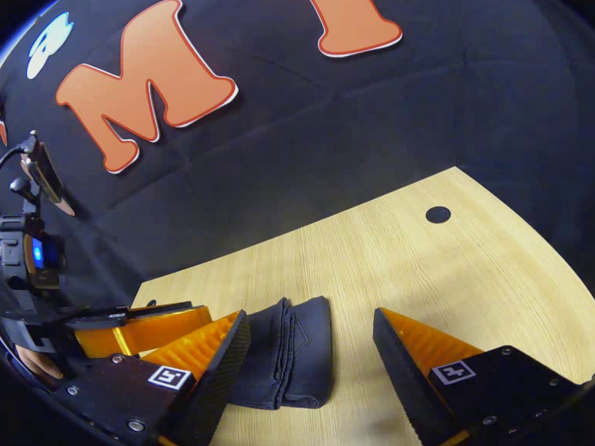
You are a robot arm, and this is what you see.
the depth at the spot at pixel (x=335, y=50) (cm)? 30.3 cm
Would you say the spot at pixel (x=162, y=236) sits under 30 cm away from the camera? Nope
What depth would a depth sensor at the camera report for the spot at pixel (x=513, y=186) (cm)? 43.5 cm
Which of the two, the spot at pixel (x=363, y=311) or the spot at pixel (x=426, y=197), is further from the camera? The spot at pixel (x=426, y=197)
Camera-to-spot at pixel (x=409, y=226) range (cm)? 43.2 cm
How far away from the viewer does the spot at pixel (x=398, y=74) sit (cm)? 33.2 cm
